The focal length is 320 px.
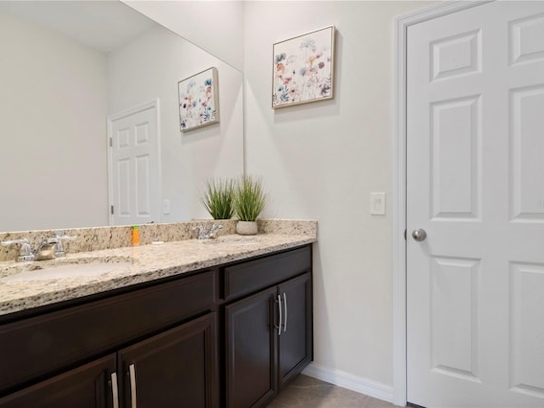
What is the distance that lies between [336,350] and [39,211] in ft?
5.61

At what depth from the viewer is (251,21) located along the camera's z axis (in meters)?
2.25

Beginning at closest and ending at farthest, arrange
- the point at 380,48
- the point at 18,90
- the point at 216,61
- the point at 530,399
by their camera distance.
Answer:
the point at 18,90
the point at 530,399
the point at 380,48
the point at 216,61

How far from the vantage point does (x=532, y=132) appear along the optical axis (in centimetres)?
143

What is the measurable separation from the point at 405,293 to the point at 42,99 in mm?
1930

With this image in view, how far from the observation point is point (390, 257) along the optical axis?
174 centimetres

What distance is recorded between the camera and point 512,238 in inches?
57.7

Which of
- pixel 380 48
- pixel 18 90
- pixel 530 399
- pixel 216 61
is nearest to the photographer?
pixel 18 90

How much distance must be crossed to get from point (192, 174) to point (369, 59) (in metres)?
1.24

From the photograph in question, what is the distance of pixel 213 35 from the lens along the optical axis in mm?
2065

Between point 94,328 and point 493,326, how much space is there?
66.2 inches

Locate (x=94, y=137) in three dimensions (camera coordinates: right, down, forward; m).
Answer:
(-0.82, -0.31, 1.44)

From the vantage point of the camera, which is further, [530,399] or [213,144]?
[213,144]

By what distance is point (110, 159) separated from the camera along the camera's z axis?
59.1 inches

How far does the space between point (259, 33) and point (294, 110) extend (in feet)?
2.17

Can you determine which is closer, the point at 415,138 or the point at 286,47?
the point at 415,138

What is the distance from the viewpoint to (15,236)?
1.16m

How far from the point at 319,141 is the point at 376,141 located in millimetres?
345

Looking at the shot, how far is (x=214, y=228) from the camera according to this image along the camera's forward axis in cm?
186

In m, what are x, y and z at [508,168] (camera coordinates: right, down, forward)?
(1.08, -0.16, 1.47)

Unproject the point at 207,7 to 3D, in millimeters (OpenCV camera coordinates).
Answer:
(-417, -1268, 2027)

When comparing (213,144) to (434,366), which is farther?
(213,144)

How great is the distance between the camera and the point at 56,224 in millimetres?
1295
